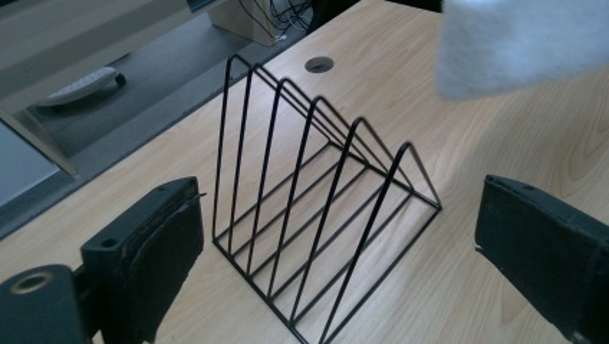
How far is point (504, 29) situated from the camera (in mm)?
204

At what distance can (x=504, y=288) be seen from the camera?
27.2 cm

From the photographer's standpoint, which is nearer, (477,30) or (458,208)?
(477,30)

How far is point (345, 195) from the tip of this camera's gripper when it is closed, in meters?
0.246

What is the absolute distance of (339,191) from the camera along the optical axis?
1.170ft

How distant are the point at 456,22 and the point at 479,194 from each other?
19.3 cm

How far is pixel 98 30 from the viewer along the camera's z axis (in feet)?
3.716

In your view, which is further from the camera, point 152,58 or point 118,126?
point 152,58

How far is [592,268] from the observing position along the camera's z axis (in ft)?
0.198

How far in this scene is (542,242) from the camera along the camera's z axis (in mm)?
71

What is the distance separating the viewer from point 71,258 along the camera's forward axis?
1.160ft

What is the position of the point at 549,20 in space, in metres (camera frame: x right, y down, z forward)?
(0.158, -0.098, 0.200)

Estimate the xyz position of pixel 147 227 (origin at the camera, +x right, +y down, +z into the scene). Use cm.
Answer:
(-3.4, 1.2, 6.8)

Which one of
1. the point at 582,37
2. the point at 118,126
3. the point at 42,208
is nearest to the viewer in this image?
the point at 582,37

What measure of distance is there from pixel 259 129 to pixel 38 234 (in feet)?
1.001

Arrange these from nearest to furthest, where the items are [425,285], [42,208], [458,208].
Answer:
[425,285] < [458,208] < [42,208]

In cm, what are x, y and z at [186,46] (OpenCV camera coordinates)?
(-71.2, -75.5, 185.8)

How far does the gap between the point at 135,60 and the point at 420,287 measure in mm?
2049

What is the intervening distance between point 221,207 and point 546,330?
328 millimetres

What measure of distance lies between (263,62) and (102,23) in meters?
0.742

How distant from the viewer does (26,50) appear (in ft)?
3.321

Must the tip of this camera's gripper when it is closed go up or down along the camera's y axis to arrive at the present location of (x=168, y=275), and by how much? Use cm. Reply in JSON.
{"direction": "down", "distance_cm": 1.8}

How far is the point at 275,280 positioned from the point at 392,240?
124 millimetres

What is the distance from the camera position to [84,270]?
5.9 centimetres

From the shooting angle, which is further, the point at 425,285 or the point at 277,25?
the point at 277,25

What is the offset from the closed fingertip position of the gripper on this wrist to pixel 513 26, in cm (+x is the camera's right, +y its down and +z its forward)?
(12.7, -10.3, 8.9)

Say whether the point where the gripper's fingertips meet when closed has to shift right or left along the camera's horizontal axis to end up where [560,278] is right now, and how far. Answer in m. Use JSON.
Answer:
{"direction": "right", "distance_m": 0.046}
